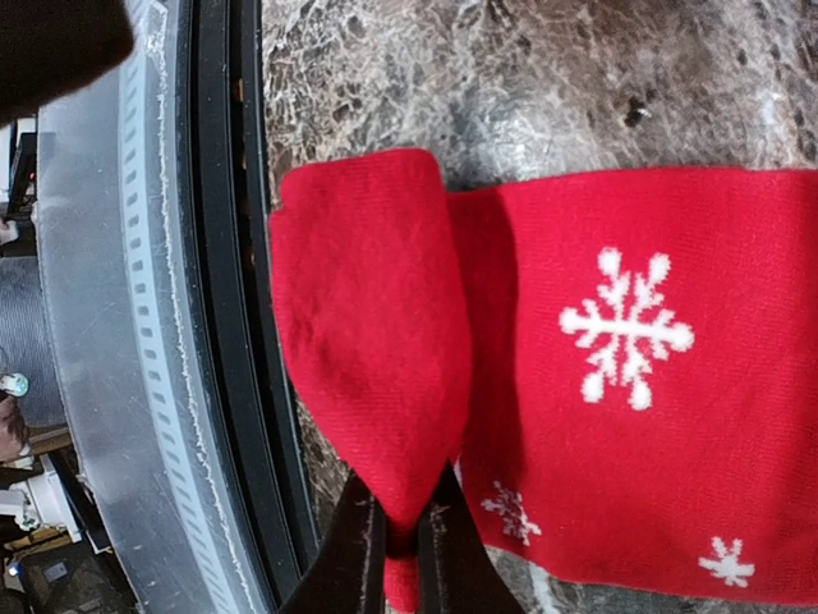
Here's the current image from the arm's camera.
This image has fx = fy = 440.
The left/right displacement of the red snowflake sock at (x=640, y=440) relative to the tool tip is 3.8 centimeters to the right.
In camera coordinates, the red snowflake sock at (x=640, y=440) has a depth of 6.1 centimeters.
